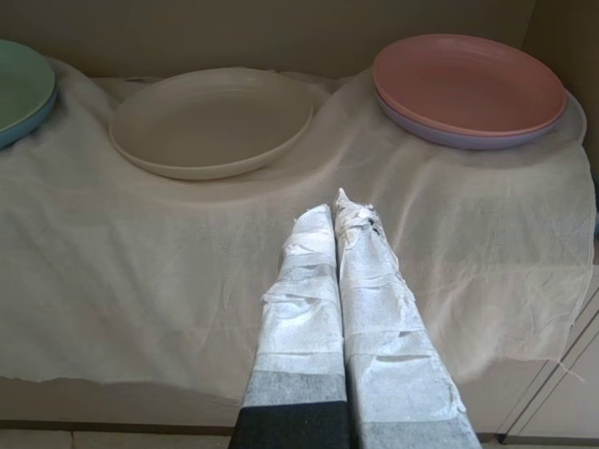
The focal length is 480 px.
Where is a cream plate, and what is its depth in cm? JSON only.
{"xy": [212, 120], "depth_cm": 49.9}
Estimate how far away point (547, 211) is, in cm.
44.0
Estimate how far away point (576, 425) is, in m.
0.686
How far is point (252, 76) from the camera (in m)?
0.546
